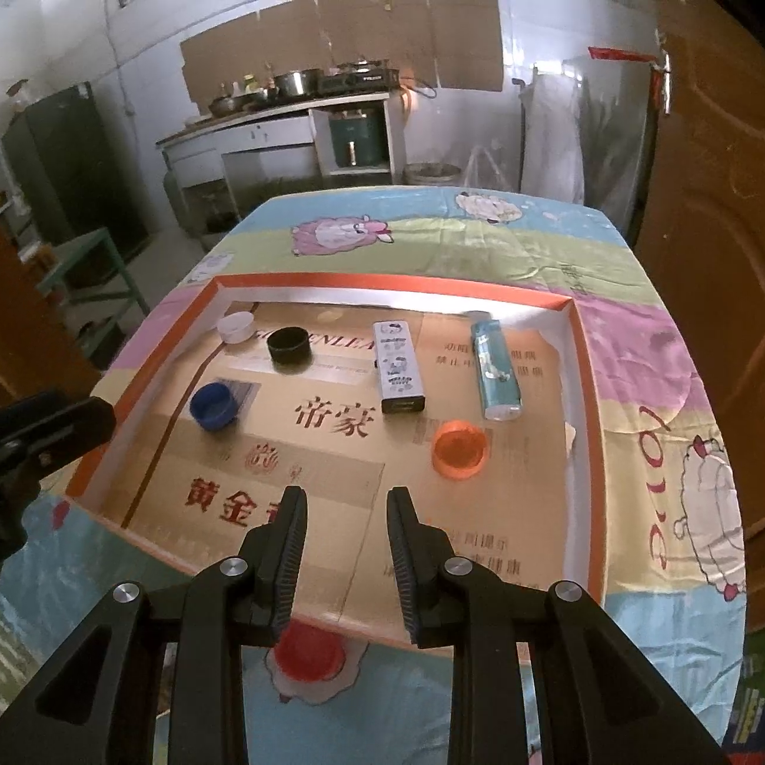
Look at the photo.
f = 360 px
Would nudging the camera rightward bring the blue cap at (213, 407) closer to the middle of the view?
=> no
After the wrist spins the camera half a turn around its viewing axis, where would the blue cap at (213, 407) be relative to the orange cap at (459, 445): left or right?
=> right
